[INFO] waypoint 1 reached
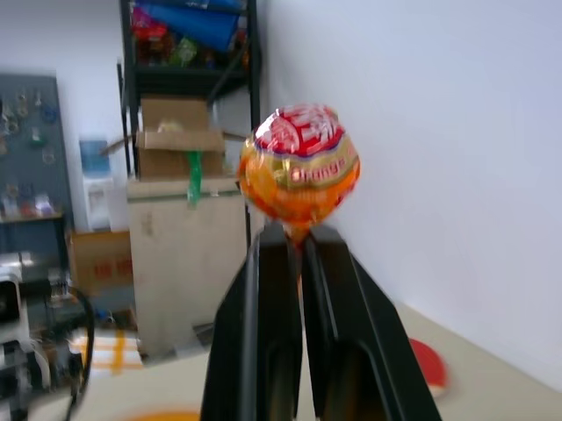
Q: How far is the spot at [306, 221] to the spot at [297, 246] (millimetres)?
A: 7
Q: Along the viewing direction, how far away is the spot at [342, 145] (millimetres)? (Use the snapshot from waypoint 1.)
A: 88
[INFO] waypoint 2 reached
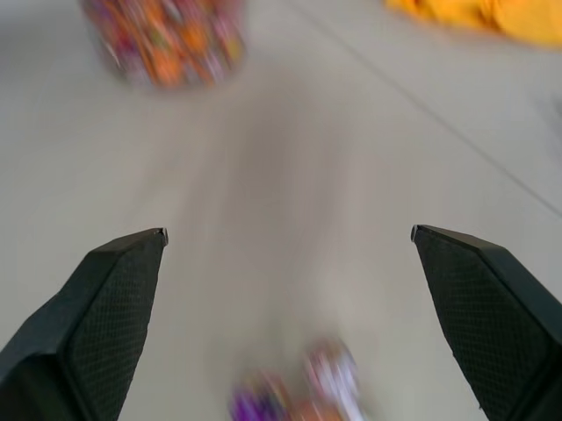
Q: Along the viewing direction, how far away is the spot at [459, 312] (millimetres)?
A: 77
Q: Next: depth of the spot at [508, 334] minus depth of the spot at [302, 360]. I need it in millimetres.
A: -107
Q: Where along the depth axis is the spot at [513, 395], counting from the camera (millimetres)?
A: 61
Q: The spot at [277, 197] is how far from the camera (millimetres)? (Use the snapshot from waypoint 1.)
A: 85
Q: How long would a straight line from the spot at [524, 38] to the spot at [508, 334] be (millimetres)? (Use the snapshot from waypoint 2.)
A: 449
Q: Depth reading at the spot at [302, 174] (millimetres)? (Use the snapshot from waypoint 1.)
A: 83
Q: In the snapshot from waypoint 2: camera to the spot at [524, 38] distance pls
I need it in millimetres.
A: 380
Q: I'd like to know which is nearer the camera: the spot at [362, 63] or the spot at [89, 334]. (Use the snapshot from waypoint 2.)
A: spot at [89, 334]
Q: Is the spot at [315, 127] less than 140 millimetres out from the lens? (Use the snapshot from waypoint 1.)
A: yes
